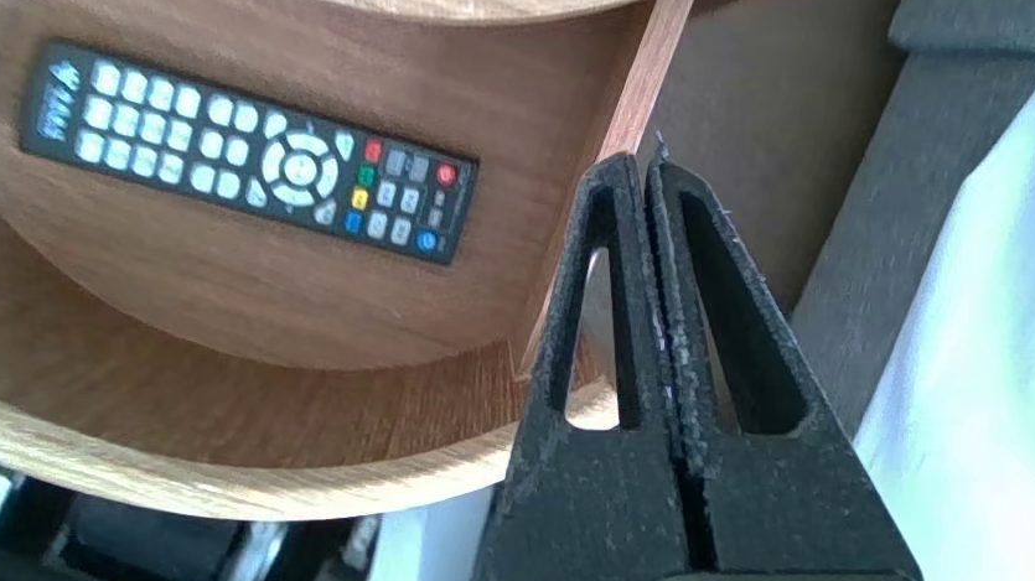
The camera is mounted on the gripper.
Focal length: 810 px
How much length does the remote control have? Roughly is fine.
18 cm
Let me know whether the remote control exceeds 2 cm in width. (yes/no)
yes
